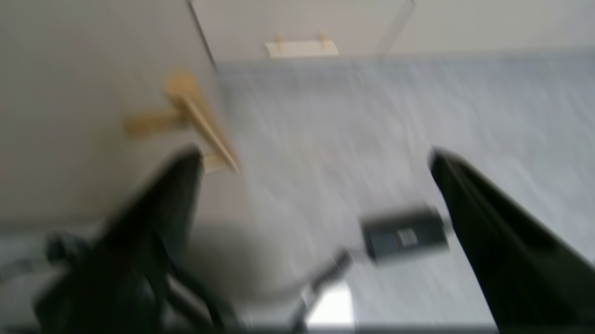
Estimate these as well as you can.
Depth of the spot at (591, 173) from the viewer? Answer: roughly 946 mm
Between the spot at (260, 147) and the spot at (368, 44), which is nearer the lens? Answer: the spot at (368, 44)
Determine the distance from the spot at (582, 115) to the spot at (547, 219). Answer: roughly 365 mm
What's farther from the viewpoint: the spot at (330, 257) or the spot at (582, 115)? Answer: the spot at (582, 115)
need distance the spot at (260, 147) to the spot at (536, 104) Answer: roughly 887 mm
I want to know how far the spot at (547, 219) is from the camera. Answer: roughly 924 mm
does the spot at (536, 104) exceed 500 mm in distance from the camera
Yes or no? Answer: yes
